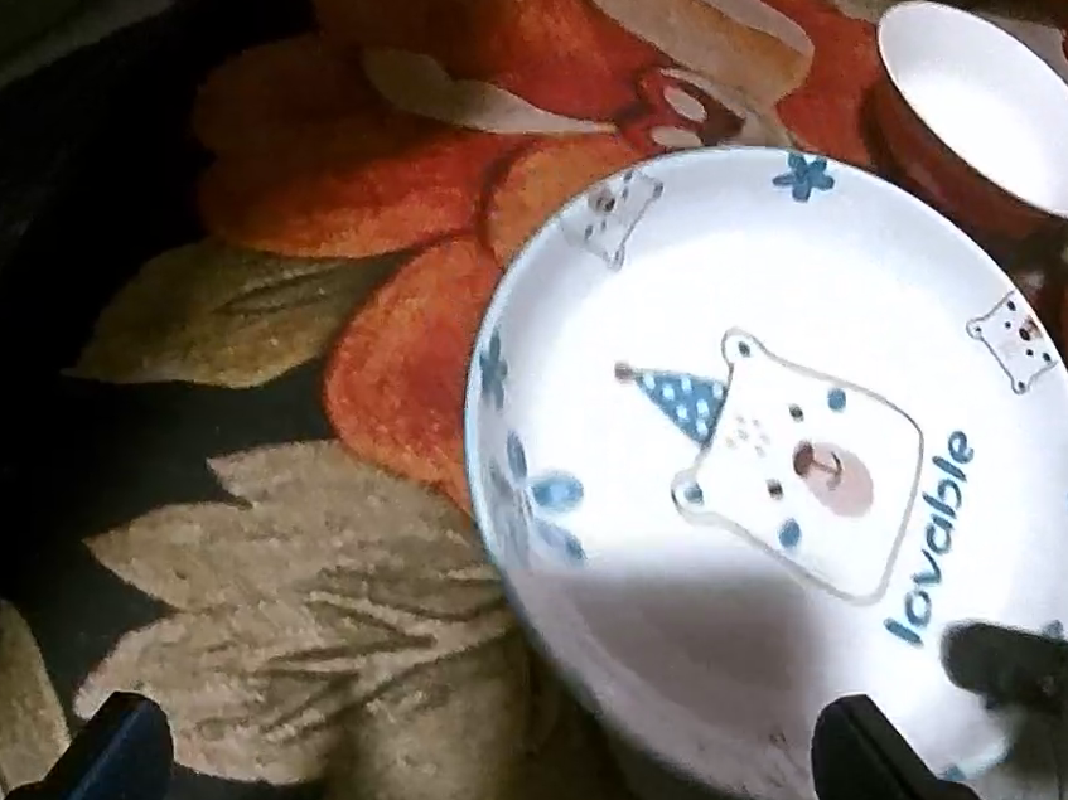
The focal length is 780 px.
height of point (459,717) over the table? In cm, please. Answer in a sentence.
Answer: Point (459,717) is 0.0 centimetres above the table.
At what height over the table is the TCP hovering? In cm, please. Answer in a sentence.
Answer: The tool tip's height over the table is 6.5 centimetres.
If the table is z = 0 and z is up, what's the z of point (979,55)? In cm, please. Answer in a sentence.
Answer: Relative to the table, the height of point (979,55) is 4.0 centimetres.
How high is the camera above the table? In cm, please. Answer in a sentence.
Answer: The camera is 20.0 centimetres above the table.
